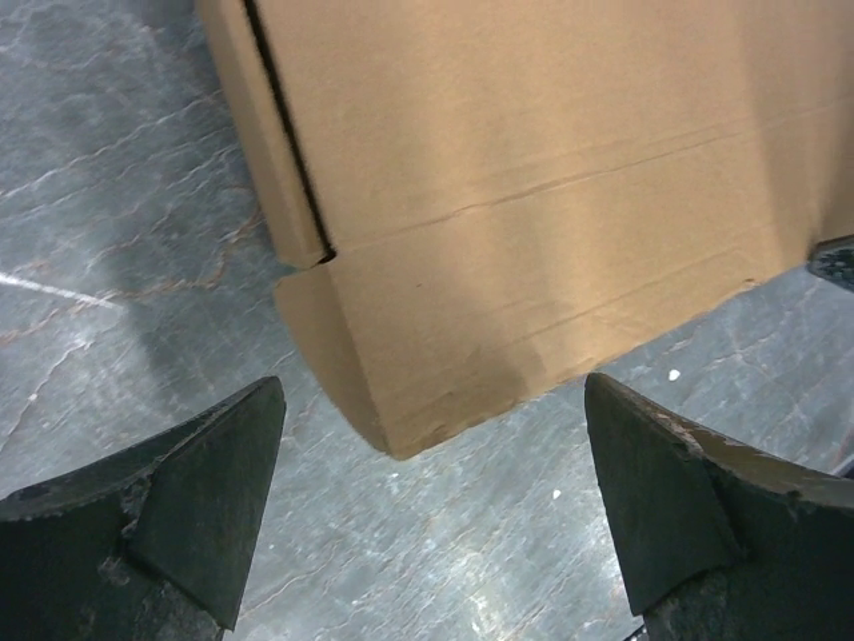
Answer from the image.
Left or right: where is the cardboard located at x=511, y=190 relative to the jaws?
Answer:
right
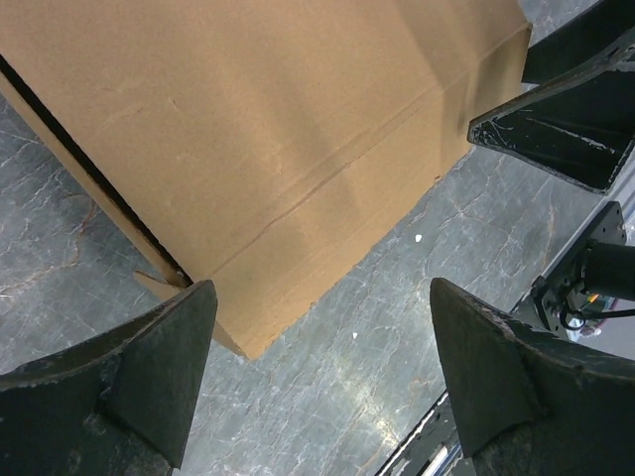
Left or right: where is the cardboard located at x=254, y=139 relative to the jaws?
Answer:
left
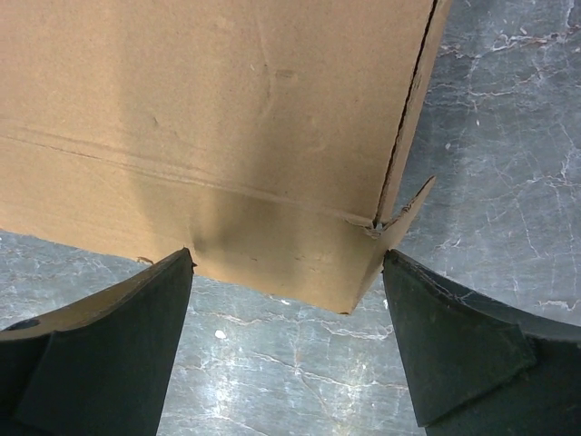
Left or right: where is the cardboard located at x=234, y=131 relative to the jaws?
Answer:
left
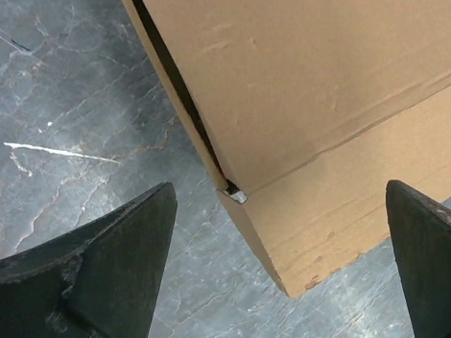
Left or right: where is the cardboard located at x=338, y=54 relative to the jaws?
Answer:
right
